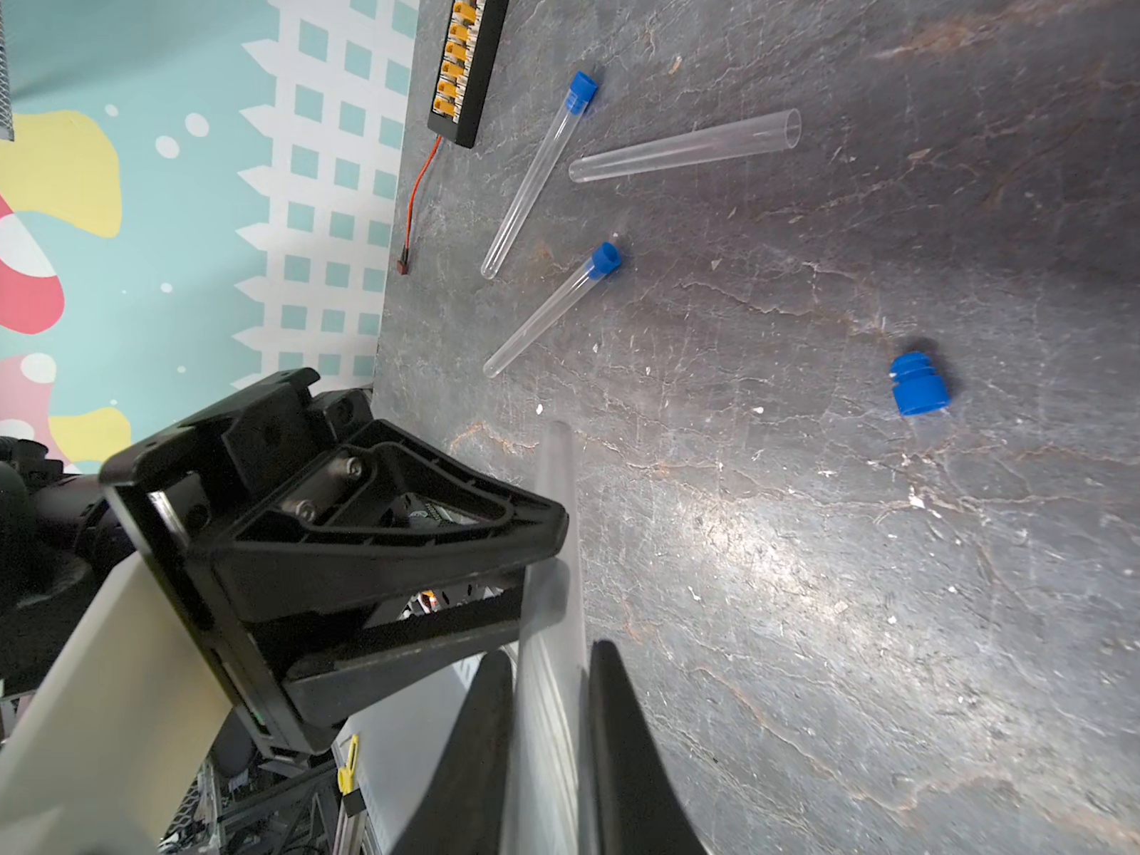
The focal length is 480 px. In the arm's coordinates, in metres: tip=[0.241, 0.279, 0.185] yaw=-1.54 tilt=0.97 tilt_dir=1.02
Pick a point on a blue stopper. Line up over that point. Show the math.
Blue stopper: at (920, 390)
Going straight down, the gripper lands at: (859, 544)
Offset right in the image ≈ 0.025 m
Offset up in the image ≈ 0.061 m
Image right, in the arm's axes = (cos(yaw), sin(yaw)) = (cos(-1.54), sin(-1.54)) = (0.031, -1.000)
Image up, in the arm's axes = (-sin(yaw), cos(yaw)) = (1.000, 0.031)
Move = offset right × image right + offset up × image up = 0.025 × (0.031, -1.000) + 0.061 × (1.000, 0.031) = (0.062, -0.023) m
Goal = tip + move = (0.241, 0.279) + (0.062, -0.023) = (0.303, 0.256) m
Distance to move = √(0.062² + (-0.023)²) = 0.066 m
Lined up before the move (within 0.02 m)? 0.066 ≥ 0.02, so no
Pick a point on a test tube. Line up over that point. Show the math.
Test tube: at (583, 87)
Going straight down, the gripper lands at: (859, 544)
Offset right in the image ≈ -0.153 m
Offset up in the image ≈ 0.254 m
Image right, in the arm's axes = (cos(yaw), sin(yaw)) = (cos(-1.54), sin(-1.54)) = (0.031, -1.000)
Image up, in the arm's axes = (-sin(yaw), cos(yaw)) = (1.000, 0.031)
Move = offset right × image right + offset up × image up = -0.153 × (0.031, -1.000) + 0.254 × (1.000, 0.031) = (0.249, 0.161) m
Goal = tip + move = (0.241, 0.279) + (0.249, 0.161) = (0.490, 0.440) m
Distance to move = √(0.249² + 0.161²) = 0.297 m
Lined up before the move (within 0.02 m)? 0.297 ≥ 0.02, so no
